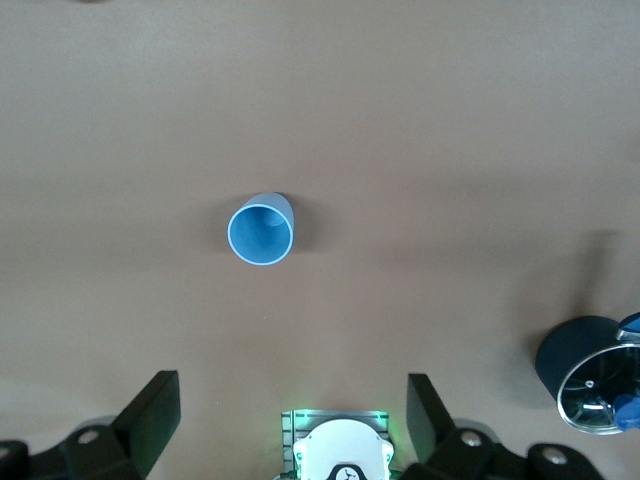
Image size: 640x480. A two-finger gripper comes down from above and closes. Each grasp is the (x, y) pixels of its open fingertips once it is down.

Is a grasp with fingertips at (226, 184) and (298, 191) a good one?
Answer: No

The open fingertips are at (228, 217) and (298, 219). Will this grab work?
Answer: Yes

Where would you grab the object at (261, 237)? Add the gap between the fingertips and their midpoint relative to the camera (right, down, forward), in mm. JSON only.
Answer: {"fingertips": [[239, 200], [299, 228]], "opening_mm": 90, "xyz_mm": [-72, -37, 529]}

